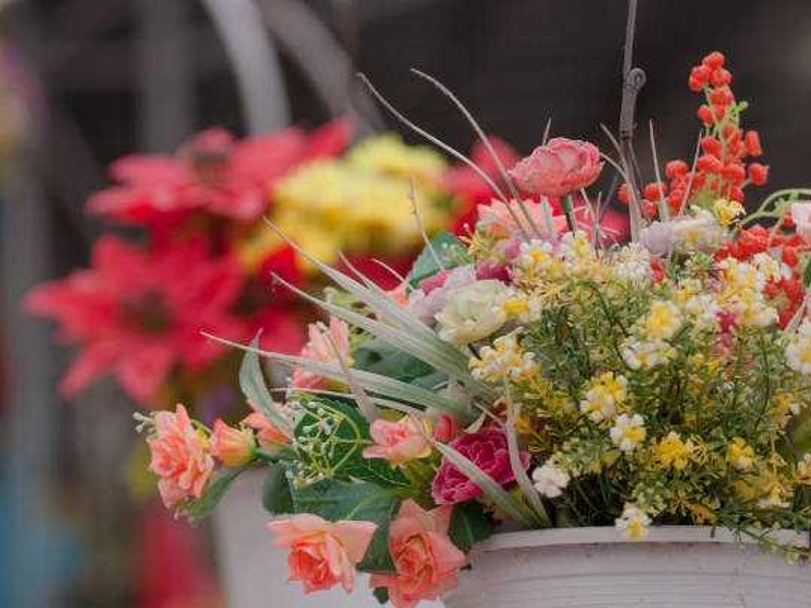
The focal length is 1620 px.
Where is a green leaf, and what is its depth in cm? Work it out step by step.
Pixel: (348, 441)
Opposite edges: (306, 399), (391, 485)
Size in the image = sqrt((391 - 306)**2 + (485 - 399)**2) = 121 px
Physical size ~ 5.1 cm
Depth = focal length * physical size / size in the image = 1620 * 5.1 / 121 = 68.3 cm
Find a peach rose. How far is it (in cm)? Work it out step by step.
Pixel: (322, 550)
Opposite edges: (276, 542), (363, 556)
Size in the image = sqrt((363 - 276)**2 + (556 - 542)**2) = 88 px
Physical size ~ 3.6 cm
Depth = focal length * physical size / size in the image = 1620 * 3.6 / 88 = 66.3 cm
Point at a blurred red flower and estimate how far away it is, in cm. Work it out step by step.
Pixel: (209, 175)
Opposite edges: (86, 208), (348, 139)
Size in the image = sqrt((348 - 86)**2 + (208 - 139)**2) = 271 px
Physical size ~ 17.1 cm
Depth = focal length * physical size / size in the image = 1620 * 17.1 / 271 = 102.2 cm
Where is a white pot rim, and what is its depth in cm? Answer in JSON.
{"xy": [619, 538], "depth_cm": 63.4}
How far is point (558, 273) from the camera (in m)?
0.638
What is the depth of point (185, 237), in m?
0.998
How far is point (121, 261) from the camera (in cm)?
100.4
